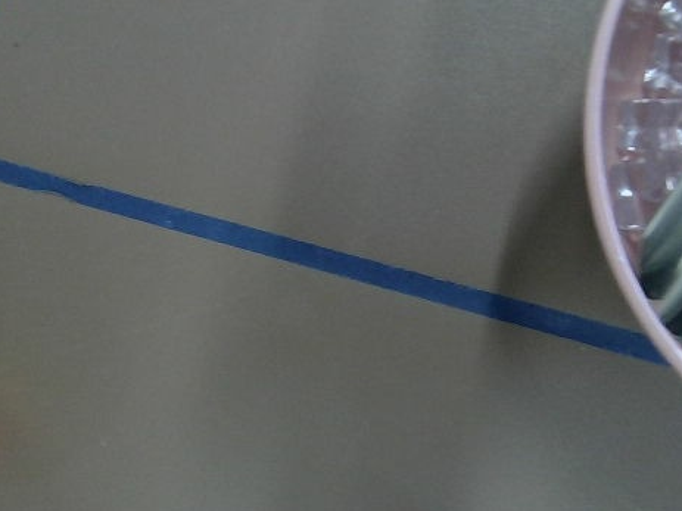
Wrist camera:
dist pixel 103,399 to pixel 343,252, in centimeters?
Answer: Straight line: 12.7 centimeters.
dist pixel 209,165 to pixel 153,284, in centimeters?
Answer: Straight line: 5.8 centimeters.
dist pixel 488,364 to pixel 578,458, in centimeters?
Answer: Straight line: 5.2 centimeters.
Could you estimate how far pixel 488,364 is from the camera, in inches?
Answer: About 11.0 inches from the camera.
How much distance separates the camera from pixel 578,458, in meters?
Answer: About 0.273 meters from the camera.
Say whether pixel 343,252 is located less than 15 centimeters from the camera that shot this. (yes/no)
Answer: no
